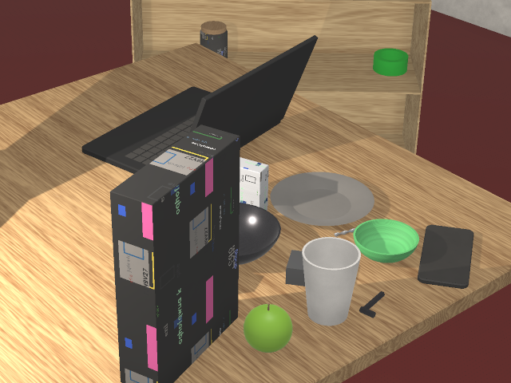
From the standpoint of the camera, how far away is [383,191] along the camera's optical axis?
6.111 feet

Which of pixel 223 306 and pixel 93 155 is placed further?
pixel 93 155

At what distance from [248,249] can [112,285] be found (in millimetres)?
214

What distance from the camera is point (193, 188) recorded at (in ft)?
4.427

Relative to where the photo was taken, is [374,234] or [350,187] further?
[350,187]

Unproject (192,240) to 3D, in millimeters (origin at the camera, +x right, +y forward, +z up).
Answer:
(-77, 1382, -60)

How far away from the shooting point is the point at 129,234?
1314 mm

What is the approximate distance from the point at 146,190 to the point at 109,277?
37.2 cm

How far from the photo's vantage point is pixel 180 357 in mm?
1441

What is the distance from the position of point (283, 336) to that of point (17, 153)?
2.288 ft

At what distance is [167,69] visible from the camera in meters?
2.252

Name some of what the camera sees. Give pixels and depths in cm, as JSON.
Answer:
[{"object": "bowl", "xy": [386, 240], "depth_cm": 172.6}, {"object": "box", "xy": [176, 255], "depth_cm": 135.9}]

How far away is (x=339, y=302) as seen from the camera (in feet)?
5.015

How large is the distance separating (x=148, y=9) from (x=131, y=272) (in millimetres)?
2402

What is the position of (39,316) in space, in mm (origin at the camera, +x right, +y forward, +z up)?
(-295, 1559, -171)

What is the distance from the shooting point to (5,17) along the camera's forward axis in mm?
4704

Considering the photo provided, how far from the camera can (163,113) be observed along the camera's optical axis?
2060mm
